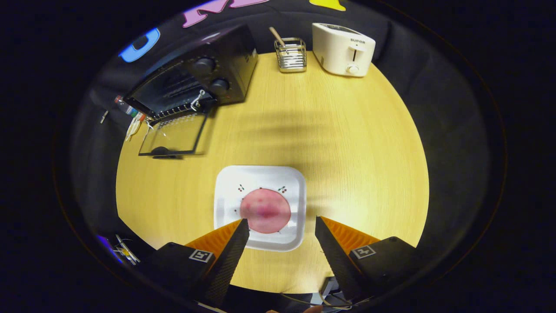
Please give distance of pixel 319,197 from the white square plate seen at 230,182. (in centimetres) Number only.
16.0
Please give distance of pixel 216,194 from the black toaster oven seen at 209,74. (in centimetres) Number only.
25.5
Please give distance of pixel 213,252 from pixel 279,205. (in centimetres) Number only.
15.5
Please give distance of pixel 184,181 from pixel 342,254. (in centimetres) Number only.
32.5
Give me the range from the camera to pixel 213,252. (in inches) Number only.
2.9
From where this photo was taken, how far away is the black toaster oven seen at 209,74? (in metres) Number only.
0.183
